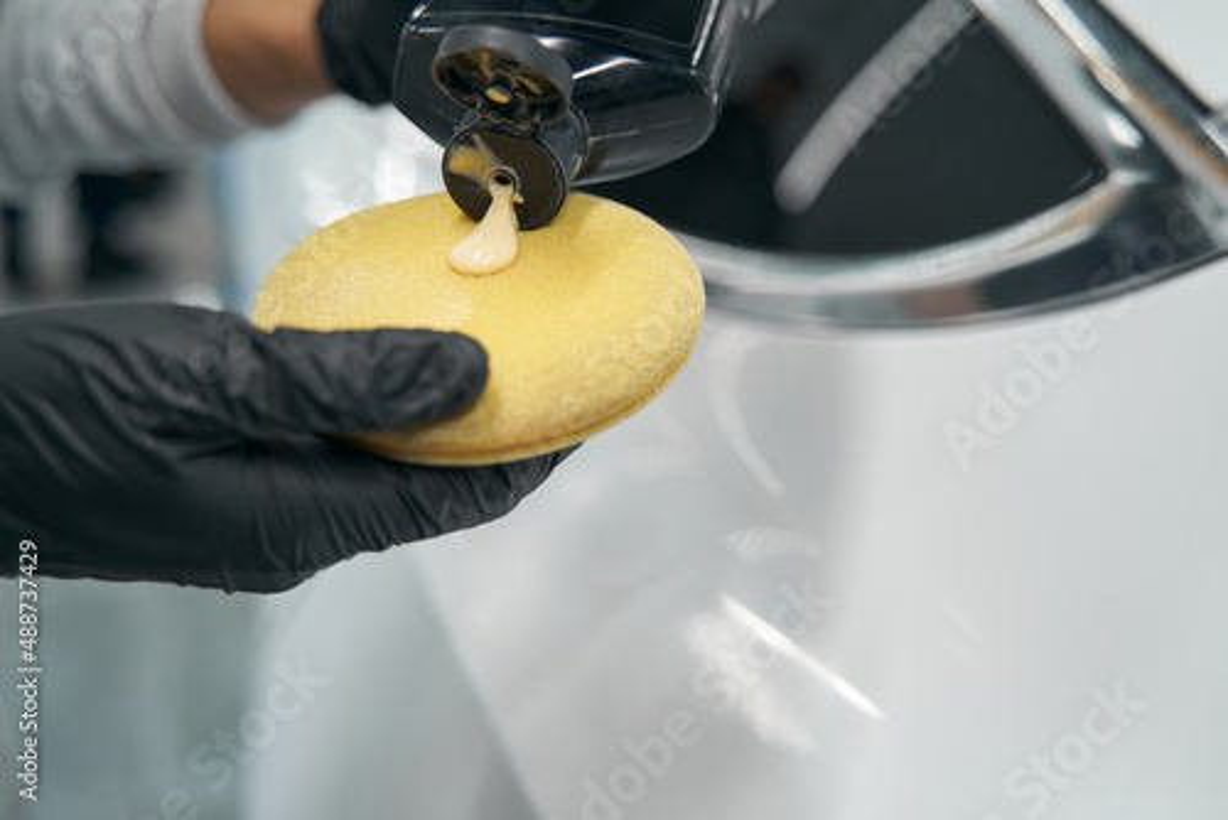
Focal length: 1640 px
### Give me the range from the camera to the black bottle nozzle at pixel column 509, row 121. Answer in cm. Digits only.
37.8

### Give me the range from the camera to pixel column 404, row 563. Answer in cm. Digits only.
50.2

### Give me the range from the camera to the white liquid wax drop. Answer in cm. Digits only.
39.0

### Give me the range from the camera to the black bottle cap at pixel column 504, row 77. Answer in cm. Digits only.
36.5

